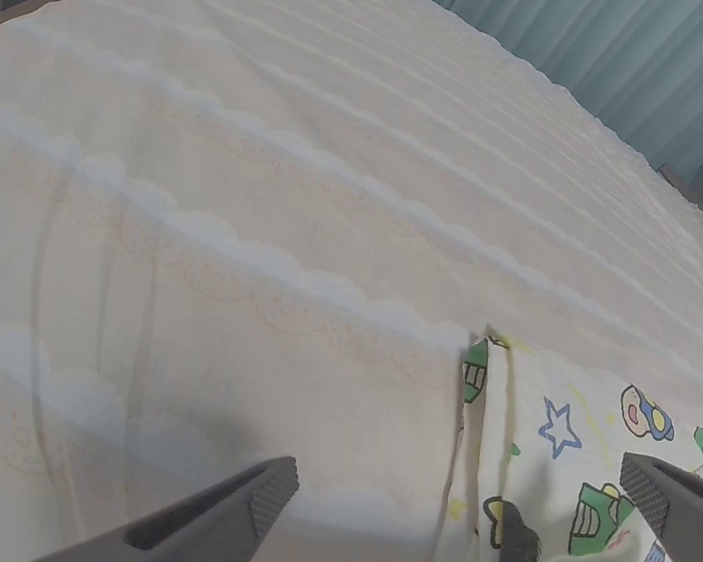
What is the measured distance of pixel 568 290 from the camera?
0.209m

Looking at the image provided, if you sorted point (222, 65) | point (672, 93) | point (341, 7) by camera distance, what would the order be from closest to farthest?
point (222, 65) → point (341, 7) → point (672, 93)

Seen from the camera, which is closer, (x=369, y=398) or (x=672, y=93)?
(x=369, y=398)

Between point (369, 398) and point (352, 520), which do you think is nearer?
point (352, 520)

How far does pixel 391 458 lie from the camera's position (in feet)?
0.358

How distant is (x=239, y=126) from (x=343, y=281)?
0.112m

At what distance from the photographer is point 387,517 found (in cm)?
9.6

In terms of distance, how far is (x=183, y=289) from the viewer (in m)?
0.124

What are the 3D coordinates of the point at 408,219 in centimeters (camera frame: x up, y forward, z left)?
(3.5, 19.2, -3.1)

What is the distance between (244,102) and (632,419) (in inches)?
11.16

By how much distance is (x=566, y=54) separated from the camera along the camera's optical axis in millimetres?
1023

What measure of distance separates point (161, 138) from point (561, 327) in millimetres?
245

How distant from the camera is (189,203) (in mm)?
148

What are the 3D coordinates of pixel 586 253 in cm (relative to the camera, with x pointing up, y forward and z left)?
(2.6, 25.3, -20.2)

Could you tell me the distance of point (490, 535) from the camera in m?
0.088

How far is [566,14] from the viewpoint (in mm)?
916

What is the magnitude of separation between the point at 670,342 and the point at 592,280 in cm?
11.7

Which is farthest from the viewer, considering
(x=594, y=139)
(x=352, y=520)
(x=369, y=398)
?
(x=594, y=139)

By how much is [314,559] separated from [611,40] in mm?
1635

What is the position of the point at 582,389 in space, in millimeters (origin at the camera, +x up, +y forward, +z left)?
(-50, 126, -100)

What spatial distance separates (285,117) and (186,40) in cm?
11.9

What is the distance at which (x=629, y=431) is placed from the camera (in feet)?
0.392

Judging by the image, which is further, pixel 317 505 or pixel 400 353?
pixel 400 353
